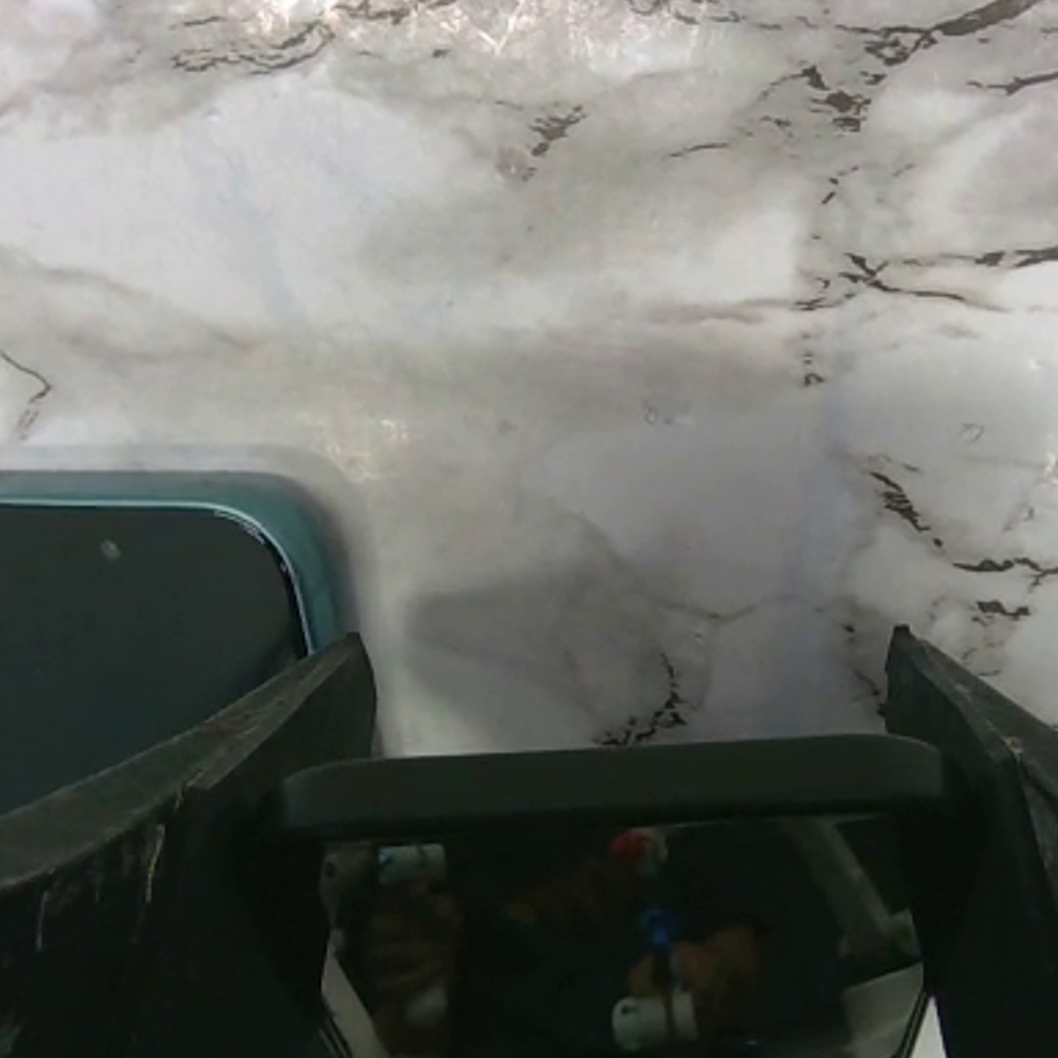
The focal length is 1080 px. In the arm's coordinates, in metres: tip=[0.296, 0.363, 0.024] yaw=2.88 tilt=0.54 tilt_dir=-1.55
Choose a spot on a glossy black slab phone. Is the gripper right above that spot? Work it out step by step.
Glossy black slab phone: at (616, 976)
Going straight down, the gripper lands at: (631, 670)
Gap right in the image ≈ 0.007 m
Gap up in the image ≈ -0.012 m
Image right, in the arm's axes = (cos(yaw), sin(yaw)) = (cos(2.88), sin(2.88)) = (-0.966, 0.259)
Image up, in the arm's axes = (-sin(yaw), cos(yaw)) = (-0.259, -0.966)
Move = gap right × image right + gap up × image up = 0.007 × (-0.966, 0.259) + (-0.012) × (-0.259, -0.966) = (-0.004, 0.013) m
Goal = tip + move = (0.296, 0.363) + (-0.004, 0.013) = (0.292, 0.376) m
Length of the move = √((-0.004)² + 0.013²) = 0.014 m
Lined up (within 0.02 m)? 0.014 < 0.02, so yes
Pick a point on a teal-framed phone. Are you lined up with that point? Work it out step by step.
Teal-framed phone: at (67, 619)
Going straight down, the gripper lands at: (631, 670)
Gap right in the image ≈ -0.082 m
Gap up in the image ≈ 0.005 m
Image right, in the arm's axes = (cos(yaw), sin(yaw)) = (cos(2.88), sin(2.88)) = (-0.966, 0.259)
Image up, in the arm's axes = (-sin(yaw), cos(yaw)) = (-0.259, -0.966)
Move = gap right × image right + gap up × image up = -0.082 × (-0.966, 0.259) + 0.005 × (-0.259, -0.966) = (0.078, -0.026) m
Goal = tip + move = (0.296, 0.363) + (0.078, -0.026) = (0.374, 0.337) m
Length of the move = √(0.078² + (-0.026)²) = 0.082 m
Lined up (within 0.02 m)? 0.082 ≥ 0.02, so no
